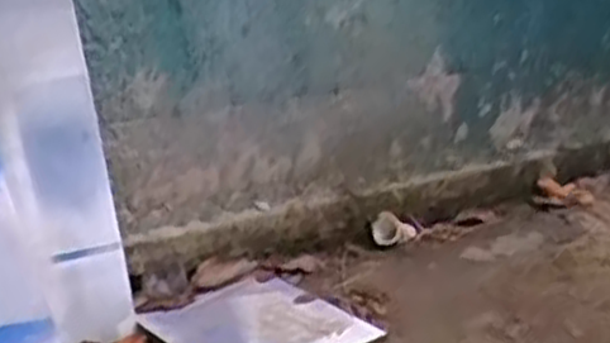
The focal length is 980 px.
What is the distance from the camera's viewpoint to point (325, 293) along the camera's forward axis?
1.821 m

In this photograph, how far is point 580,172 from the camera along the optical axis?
2282 millimetres

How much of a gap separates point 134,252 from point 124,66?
345 millimetres

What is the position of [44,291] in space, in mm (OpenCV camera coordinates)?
(-437, 202, 1653)

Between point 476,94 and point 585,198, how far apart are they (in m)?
0.354

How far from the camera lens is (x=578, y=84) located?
94.02 inches

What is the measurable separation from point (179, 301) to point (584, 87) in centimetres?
118.9

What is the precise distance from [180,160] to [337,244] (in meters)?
0.373

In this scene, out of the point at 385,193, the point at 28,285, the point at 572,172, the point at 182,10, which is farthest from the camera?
the point at 572,172

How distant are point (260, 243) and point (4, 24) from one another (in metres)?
0.640

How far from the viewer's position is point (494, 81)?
2.227 metres

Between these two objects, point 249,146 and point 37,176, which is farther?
point 249,146

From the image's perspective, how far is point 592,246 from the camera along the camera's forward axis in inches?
81.59

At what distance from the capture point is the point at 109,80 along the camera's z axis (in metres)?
1.794

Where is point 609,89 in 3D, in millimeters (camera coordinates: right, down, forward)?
(769, -208, 2443)

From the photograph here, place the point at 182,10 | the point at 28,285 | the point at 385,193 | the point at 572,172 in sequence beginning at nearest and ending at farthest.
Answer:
the point at 28,285 < the point at 182,10 < the point at 385,193 < the point at 572,172

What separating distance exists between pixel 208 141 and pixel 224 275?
26.3 cm

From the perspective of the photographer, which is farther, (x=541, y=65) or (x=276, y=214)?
(x=541, y=65)

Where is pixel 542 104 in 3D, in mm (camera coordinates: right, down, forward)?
(580, -164, 2370)

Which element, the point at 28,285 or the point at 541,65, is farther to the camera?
the point at 541,65

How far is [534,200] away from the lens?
2.268 m

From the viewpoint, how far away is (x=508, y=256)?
6.584ft

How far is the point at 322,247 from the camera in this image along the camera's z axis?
6.594 ft
